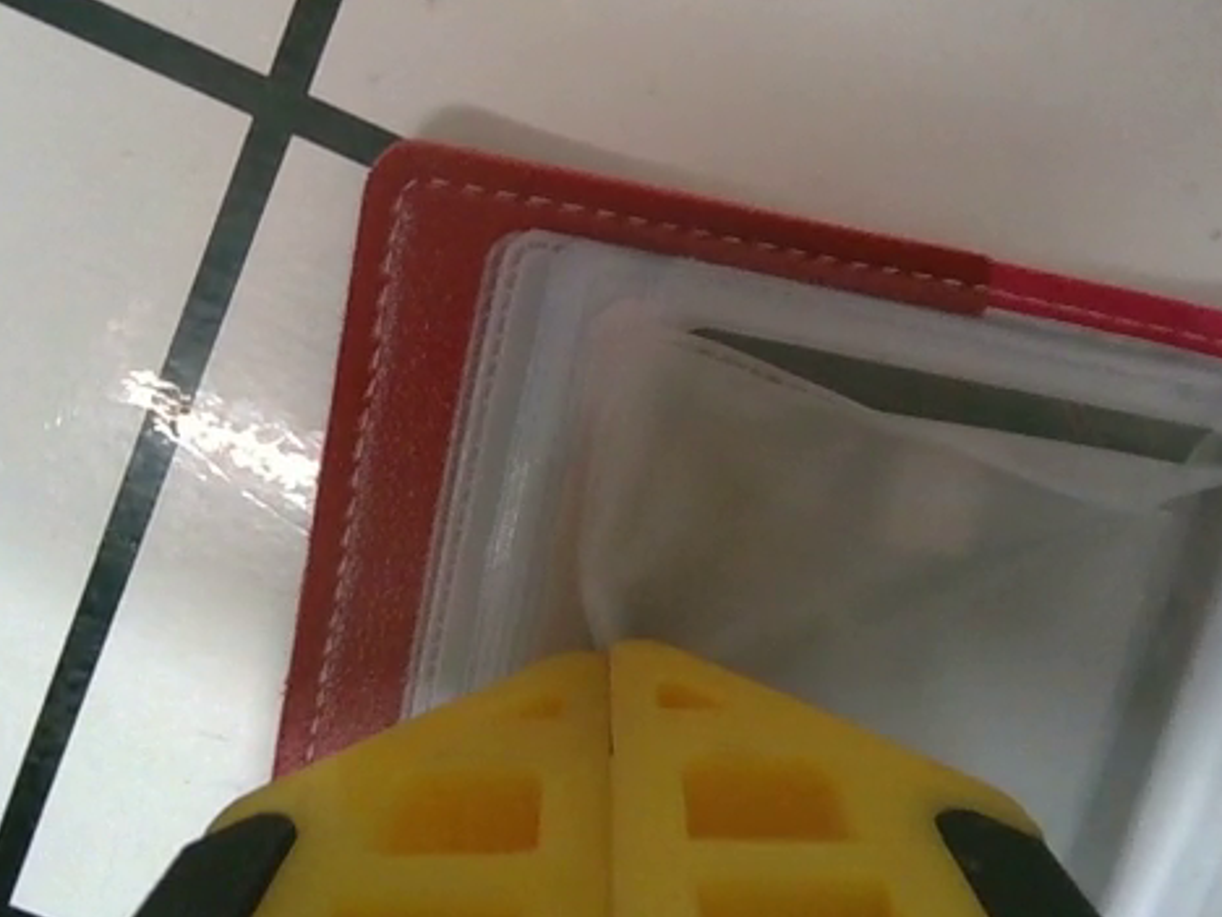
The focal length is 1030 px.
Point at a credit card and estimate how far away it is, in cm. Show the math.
Pixel: (980, 401)
Edge pixels: (763, 363), (1193, 450)
Span in the image = √((1193 − 763)² + (450 − 363)²) = 439 px
Physical span ≈ 4.3 cm
Depth = focal length × physical span / span in the image = 1030 × 4.3 / 439 = 10.1 cm
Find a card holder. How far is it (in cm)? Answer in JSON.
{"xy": [379, 450], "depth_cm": 10.1}
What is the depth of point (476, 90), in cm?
9.5
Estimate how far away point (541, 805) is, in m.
0.065
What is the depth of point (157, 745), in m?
0.113
